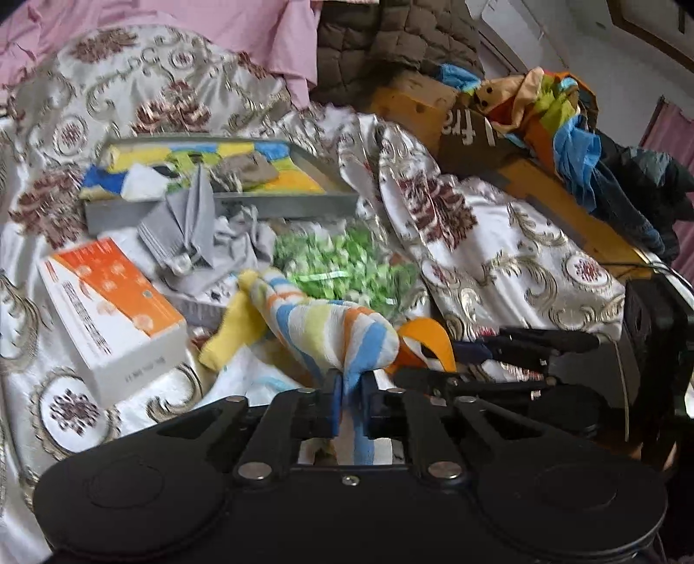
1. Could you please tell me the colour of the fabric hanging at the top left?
Pink
2. The orange-and-white box near (113, 308) is how far from the camera? Reply in plain English.
By my estimate, the orange-and-white box near (113, 308) is 0.17 m from the camera.
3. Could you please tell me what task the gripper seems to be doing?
Picking up a striped cloth
4. Find the depth of the grey folded cloth near (187, 226). Reply in plain English.
The range from the camera to the grey folded cloth near (187, 226) is 0.23 m.
5. is the camera less than 0.2 m away from the grey tray near (282, 206)
(yes/no)
No
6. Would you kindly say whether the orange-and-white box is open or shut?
The orange-and-white box is shut.
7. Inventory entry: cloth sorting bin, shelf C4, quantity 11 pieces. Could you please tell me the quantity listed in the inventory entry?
11 pieces
8. Looking at this photo, is point (193, 214) or point (403, 26) farther from where the picture was taken? Reply in plain English.
Of the two, point (193, 214) and point (403, 26), the farther is point (403, 26).
